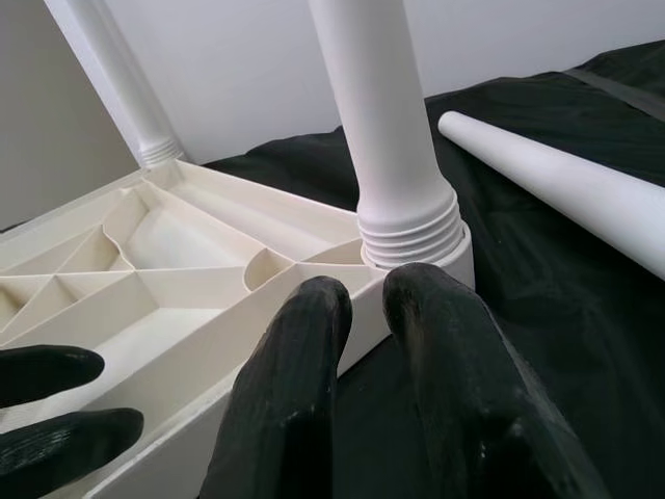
What's the depth of the spot at column 403, row 37 in this frame? A rough figure will do.

around 156 millimetres

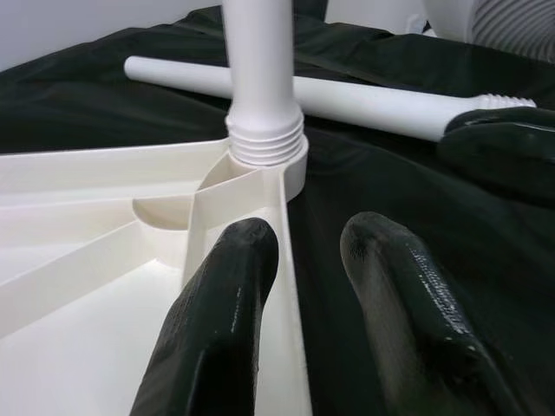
What's the depth of the spot at column 374, row 66 in this frame? A rough figure will do.

around 428 millimetres

